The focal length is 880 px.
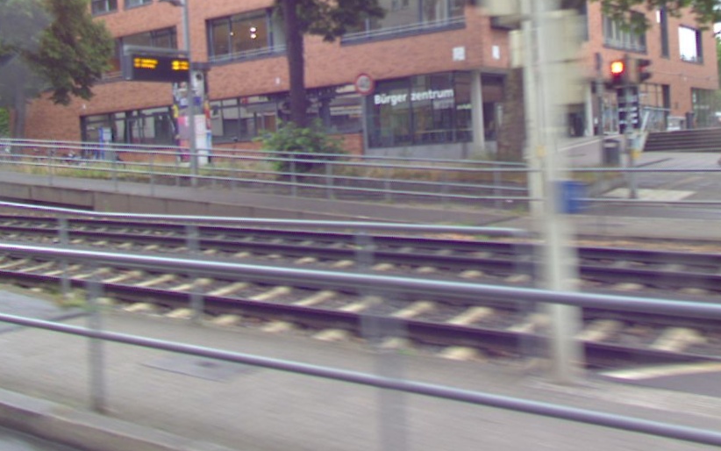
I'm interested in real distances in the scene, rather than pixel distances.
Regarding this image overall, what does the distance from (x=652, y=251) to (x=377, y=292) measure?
3756 millimetres

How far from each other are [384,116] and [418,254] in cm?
2510

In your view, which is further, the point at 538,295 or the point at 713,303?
the point at 538,295

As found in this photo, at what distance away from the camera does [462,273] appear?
10922 millimetres

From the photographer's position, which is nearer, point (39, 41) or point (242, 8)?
point (39, 41)

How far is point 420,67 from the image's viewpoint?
111 ft

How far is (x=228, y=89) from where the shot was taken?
4015 centimetres

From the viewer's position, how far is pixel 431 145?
34140 millimetres

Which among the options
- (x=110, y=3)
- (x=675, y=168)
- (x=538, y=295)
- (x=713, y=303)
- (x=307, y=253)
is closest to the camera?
(x=713, y=303)

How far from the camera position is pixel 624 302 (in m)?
8.69

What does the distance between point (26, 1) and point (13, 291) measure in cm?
2543

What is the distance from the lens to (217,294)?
10476 mm

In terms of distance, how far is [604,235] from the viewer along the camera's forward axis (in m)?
12.6

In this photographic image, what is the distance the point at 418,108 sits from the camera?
39592 mm

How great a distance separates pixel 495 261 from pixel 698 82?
160 ft

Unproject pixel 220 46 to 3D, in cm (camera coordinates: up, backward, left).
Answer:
(974, -4845, 783)

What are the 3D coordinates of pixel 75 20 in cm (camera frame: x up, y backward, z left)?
(790, -3415, 1131)

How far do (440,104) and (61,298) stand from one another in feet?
82.1

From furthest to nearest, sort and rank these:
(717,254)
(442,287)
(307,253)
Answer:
(307,253)
(717,254)
(442,287)

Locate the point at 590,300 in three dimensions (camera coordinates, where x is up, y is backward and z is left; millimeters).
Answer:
(-715, -8846, -2298)

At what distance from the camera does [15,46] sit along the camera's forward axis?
3225 centimetres

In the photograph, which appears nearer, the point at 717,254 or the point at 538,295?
the point at 538,295

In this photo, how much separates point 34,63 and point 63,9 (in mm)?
2430
